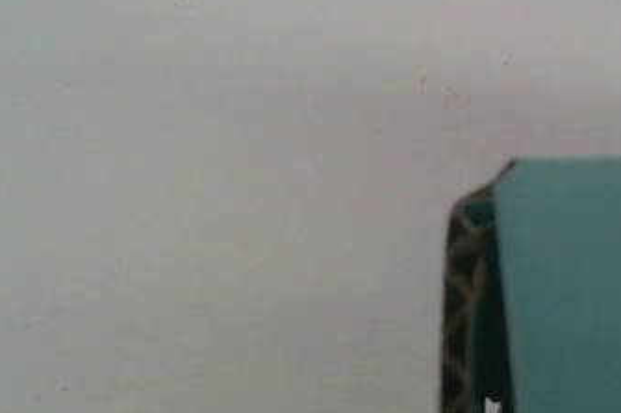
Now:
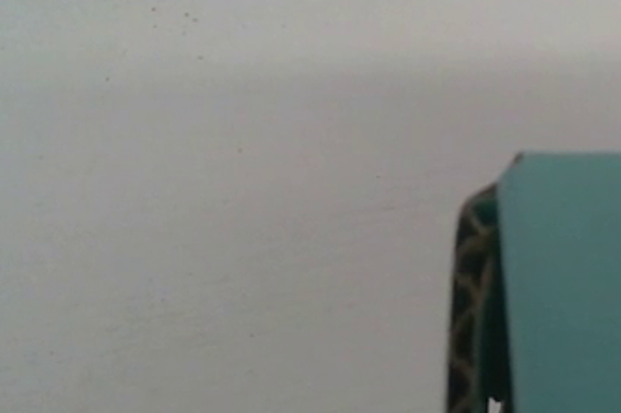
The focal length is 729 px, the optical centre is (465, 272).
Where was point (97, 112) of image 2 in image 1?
[366, 162]
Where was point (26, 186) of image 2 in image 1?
[302, 213]
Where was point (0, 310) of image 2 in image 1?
[267, 315]
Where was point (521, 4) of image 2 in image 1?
out of view
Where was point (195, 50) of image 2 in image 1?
[451, 125]
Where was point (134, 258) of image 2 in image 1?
[380, 293]
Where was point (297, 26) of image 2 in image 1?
[537, 120]
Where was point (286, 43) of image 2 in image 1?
[526, 132]
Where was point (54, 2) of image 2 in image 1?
[344, 65]
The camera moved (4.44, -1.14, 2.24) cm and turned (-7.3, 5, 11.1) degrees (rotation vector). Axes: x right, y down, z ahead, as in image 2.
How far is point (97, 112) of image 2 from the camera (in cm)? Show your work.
Match in image 1: (366, 162)
Lens distortion: small
Without the rotation = (366, 162) rotated by (7.3, -5, -11.1) degrees = (267, 91)
Shift in x = 267 − 97 = 170 px
Pixels from centre = 267 − 465 = -198 px
Depth = (focal length × move right − pixels from centre × move ahead) / shift = (729 × 4.44 − (-198) × 2.24) / 170 = (3236.76 − (-443.52)) / 170 = 3680.28 / 170 = 21.6 cm
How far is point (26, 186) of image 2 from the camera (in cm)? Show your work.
Match in image 1: (302, 213)
Lens distortion: small
Without the rotation = (302, 213) rotated by (7.3, -5, -11.1) degrees = (213, 156)
Shift in x = 213 − 26 = 187 px
Pixels from centre = 213 − 465 = -252 px
Depth = (focal length × move right − pixels from centre × move ahead) / shift = (729 × 4.44 − (-252) × 2.24) / 187 = (3236.76 − (-564.48)) / 187 = 3801.24 / 187 = 20.3 cm
